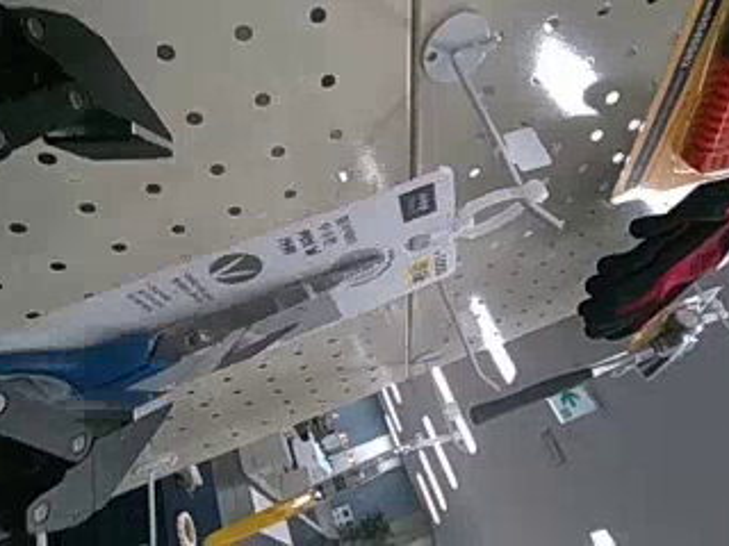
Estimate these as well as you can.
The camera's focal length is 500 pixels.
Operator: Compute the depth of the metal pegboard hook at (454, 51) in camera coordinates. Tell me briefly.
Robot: Measured from the camera, the metal pegboard hook at (454, 51) is 220 mm away.
